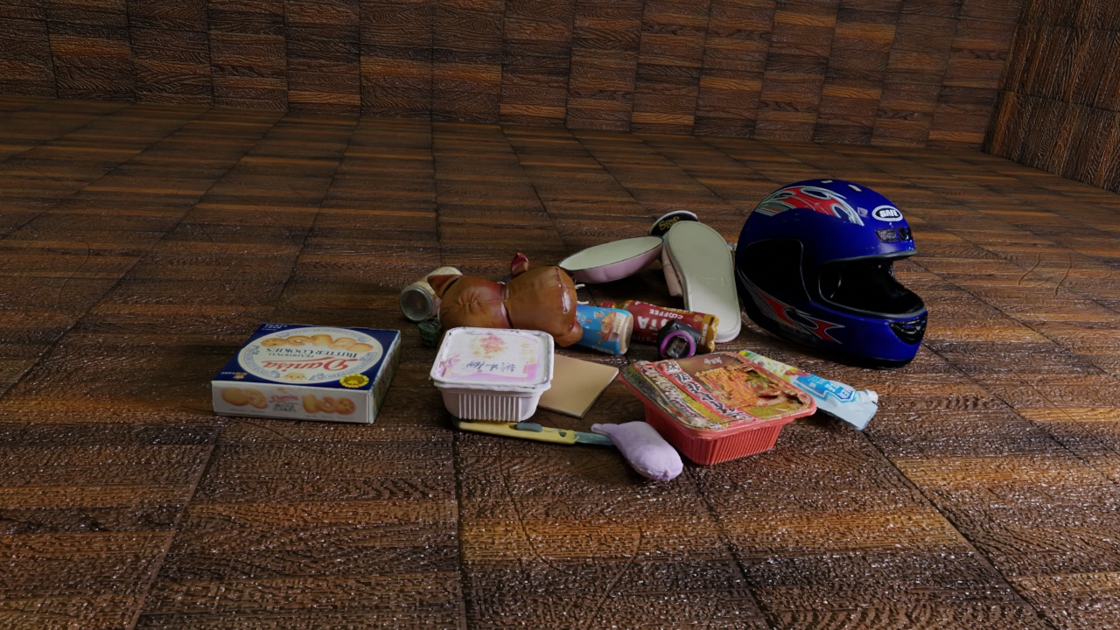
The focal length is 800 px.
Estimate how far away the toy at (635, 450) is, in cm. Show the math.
Edges: (604, 423), (668, 480)
Actual size ≈ 9.3 cm
Apparent size = √((668 - 604)² + (480 - 423)²) = 86 px
Depth = focal length · actual size / apparent size = 800 · 9.3 / 86 = 86.5 cm
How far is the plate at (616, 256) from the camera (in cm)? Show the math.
Edges: (559, 266), (662, 240)
Actual size ≈ 18.8 cm
Apparent size = √((662 - 559)² + (266 - 240)²) = 106 px
Depth = focal length · actual size / apparent size = 800 · 18.8 / 106 = 141.9 cm
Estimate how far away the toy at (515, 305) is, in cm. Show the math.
Edges: (427, 282), (577, 303)
Actual size ≈ 20.5 cm
Apparent size = √((577 - 427)² + (303 - 282)²) = 151 px
Depth = focal length · actual size / apparent size = 800 · 20.5 / 151 = 108.6 cm
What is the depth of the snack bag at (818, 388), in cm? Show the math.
Edges: (741, 350), (871, 418)
Actual size ≈ 19.1 cm
Apparent size = √((871 - 741)² + (418 - 350)²) = 147 px
Depth = focal length · actual size / apparent size = 800 · 19.1 / 147 = 103.9 cm
